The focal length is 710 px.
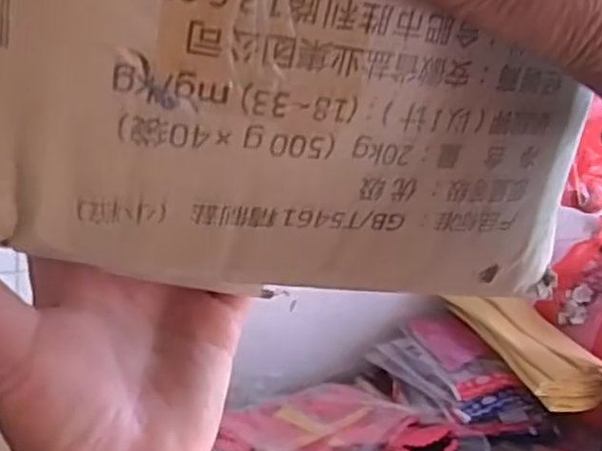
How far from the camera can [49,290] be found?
1.022ft

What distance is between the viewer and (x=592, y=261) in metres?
1.034

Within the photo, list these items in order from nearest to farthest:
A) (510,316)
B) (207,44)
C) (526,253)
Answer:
1. (207,44)
2. (526,253)
3. (510,316)

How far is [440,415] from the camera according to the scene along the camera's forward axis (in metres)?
0.864

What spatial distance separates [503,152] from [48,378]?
17.3 centimetres

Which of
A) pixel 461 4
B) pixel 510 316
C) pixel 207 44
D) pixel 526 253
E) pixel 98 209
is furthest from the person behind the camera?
pixel 510 316

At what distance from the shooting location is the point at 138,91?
19.8 centimetres

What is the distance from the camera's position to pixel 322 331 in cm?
100.4

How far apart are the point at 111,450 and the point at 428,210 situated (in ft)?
0.461

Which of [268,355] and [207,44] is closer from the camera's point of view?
[207,44]

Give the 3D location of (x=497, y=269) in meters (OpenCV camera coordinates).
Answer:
(0.078, 0.018, 0.276)

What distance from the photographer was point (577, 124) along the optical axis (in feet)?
0.840

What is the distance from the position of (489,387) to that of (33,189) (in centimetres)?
75.8

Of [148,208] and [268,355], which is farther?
[268,355]

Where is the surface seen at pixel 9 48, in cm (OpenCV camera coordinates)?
(-6.7, -4.3, 18.9)

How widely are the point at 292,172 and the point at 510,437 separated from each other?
2.417ft

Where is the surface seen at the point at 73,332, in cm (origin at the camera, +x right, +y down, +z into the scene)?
(-7.8, 3.8, 28.8)

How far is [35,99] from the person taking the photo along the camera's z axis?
7.72 inches

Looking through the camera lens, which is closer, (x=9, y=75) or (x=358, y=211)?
(x=9, y=75)

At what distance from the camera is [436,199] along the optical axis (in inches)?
9.64

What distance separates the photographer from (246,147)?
0.700 ft

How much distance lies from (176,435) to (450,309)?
2.756ft

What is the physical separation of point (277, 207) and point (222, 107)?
0.041 metres
